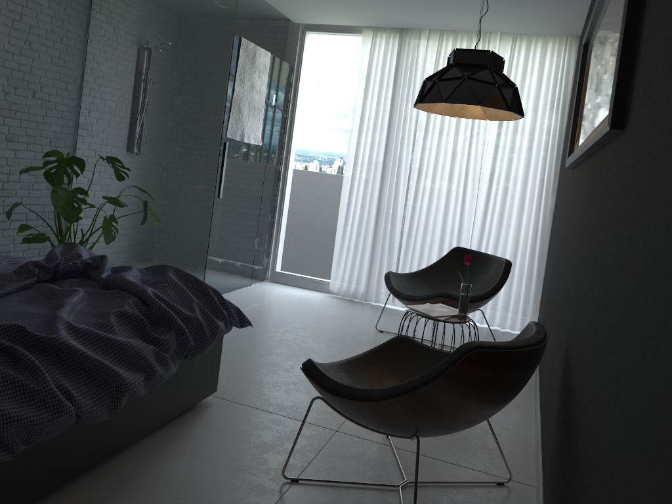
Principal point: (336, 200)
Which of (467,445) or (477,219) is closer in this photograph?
(467,445)

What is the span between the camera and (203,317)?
2333mm

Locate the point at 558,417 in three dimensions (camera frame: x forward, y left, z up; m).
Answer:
(1.95, -0.75, -0.73)

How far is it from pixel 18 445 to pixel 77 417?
219 millimetres

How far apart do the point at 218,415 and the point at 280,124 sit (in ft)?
10.9

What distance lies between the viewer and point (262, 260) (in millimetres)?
5531

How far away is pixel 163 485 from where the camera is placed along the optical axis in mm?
1996

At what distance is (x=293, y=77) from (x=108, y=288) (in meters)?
3.57

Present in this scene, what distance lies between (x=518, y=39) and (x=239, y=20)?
2.73m

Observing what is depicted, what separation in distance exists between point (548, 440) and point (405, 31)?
386cm

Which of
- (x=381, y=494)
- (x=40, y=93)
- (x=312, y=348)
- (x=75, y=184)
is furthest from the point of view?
(x=75, y=184)

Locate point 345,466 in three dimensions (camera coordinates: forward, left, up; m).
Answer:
(2.29, -0.04, -1.05)

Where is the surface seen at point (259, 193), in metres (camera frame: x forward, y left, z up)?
(5.26, 0.69, 0.06)

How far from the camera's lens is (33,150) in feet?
15.0

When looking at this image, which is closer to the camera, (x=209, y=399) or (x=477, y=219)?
(x=209, y=399)

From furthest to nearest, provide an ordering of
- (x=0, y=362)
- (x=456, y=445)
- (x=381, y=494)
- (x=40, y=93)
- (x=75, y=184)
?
(x=75, y=184), (x=40, y=93), (x=456, y=445), (x=381, y=494), (x=0, y=362)

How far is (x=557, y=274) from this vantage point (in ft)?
10.2

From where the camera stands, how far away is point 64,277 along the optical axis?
8.36 feet

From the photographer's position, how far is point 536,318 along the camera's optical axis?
15.8ft

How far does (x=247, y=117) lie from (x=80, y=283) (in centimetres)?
259

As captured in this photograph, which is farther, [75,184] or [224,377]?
[75,184]

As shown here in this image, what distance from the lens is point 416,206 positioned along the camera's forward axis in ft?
16.9

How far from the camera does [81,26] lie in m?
4.84
